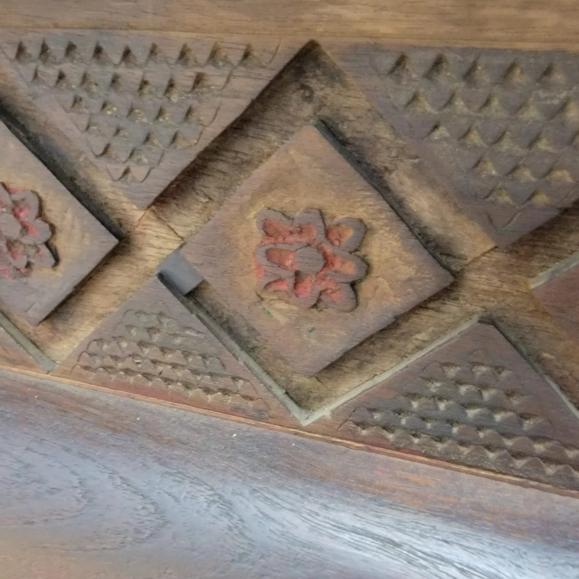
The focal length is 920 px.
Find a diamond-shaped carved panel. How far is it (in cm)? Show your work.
Location: (314, 255)
Endpoints: (226, 202), (408, 309)
Apparent size = √((408 - 226)² + (309 - 202)²) = 211 px
Physical size ≈ 7.4 cm
Depth = focal length · physical size / apparent size = 920 · 7.4 / 211 = 32.3 cm
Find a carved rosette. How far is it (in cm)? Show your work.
Location: (310, 257)
Endpoints: (258, 228), (361, 278)
Apparent size = √((361 - 258)² + (278 - 228)²) = 114 px
Physical size ≈ 4.0 cm
Depth = focal length · physical size / apparent size = 920 · 4.0 / 114 = 32.3 cm
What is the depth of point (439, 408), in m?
0.332
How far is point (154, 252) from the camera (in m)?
0.351
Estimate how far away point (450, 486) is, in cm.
34.2
